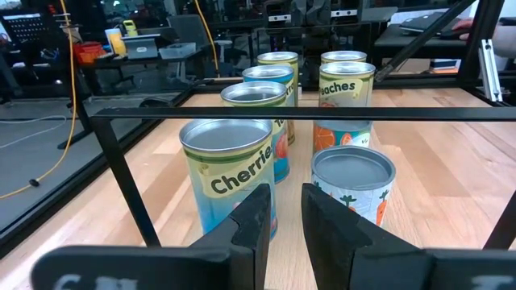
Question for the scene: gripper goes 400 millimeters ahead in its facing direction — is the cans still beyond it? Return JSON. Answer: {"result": false}
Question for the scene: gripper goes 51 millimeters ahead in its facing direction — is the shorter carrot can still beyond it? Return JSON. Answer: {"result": true}
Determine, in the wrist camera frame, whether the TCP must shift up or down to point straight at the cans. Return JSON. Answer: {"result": "up"}
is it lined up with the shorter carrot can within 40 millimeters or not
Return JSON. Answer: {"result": false}
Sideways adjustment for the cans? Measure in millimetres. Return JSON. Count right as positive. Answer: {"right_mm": 93}
